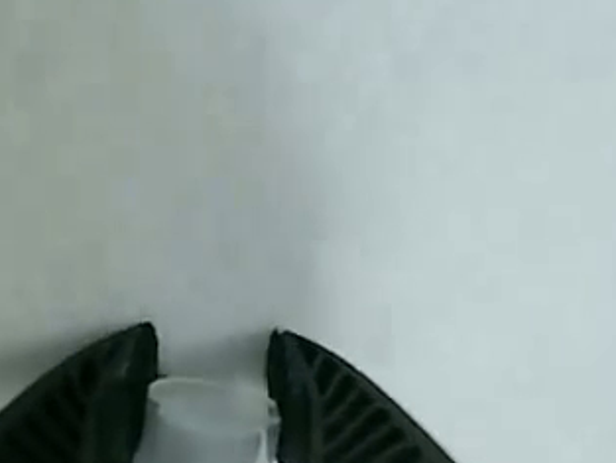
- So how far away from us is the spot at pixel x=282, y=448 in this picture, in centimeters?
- 12.6 centimeters
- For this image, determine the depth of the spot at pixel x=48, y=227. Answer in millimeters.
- 130 millimeters
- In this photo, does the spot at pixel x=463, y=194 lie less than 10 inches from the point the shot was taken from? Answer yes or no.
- yes
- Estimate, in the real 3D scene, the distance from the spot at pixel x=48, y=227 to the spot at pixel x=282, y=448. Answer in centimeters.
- 4.7 centimeters
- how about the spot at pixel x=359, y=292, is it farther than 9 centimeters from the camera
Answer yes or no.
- yes
